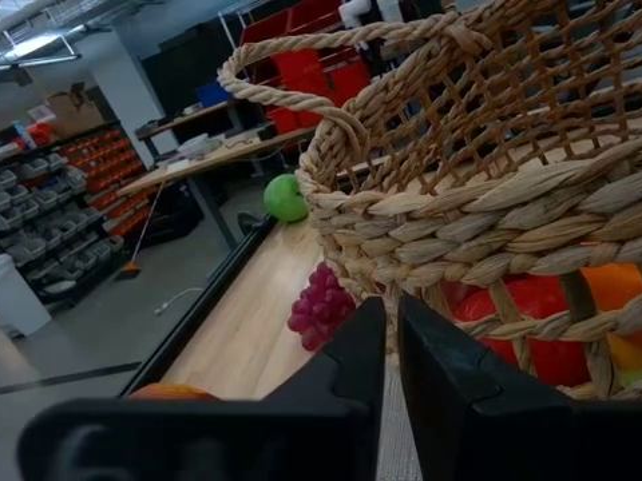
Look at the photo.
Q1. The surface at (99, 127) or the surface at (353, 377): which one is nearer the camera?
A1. the surface at (353, 377)

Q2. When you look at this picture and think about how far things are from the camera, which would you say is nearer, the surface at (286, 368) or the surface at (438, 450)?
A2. the surface at (438, 450)

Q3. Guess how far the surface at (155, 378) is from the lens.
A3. ~47.2cm

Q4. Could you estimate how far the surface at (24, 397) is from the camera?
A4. ~278.5cm

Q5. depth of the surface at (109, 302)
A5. ~371.9cm

